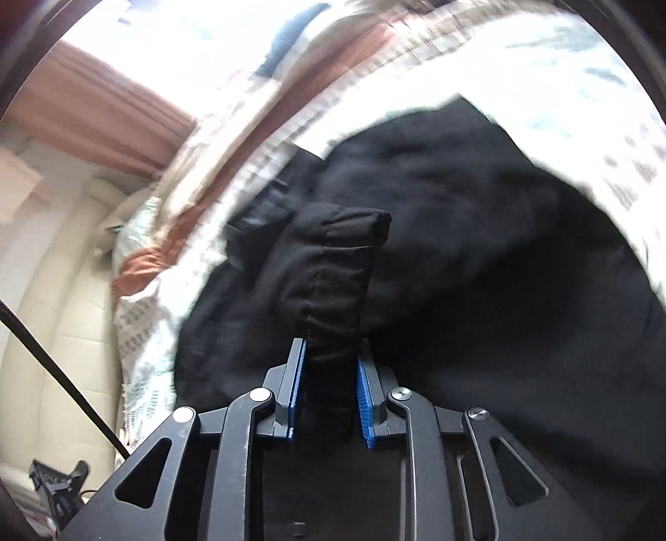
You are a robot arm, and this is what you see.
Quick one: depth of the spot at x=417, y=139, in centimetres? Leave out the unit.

21

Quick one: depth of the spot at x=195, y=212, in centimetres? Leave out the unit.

65

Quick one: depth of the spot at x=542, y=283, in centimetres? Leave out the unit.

12

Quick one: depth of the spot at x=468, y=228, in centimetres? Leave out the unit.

14

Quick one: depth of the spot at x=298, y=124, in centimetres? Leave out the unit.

45

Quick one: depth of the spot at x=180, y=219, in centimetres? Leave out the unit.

69

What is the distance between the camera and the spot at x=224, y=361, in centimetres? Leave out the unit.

24

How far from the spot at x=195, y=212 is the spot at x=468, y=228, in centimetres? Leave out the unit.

70

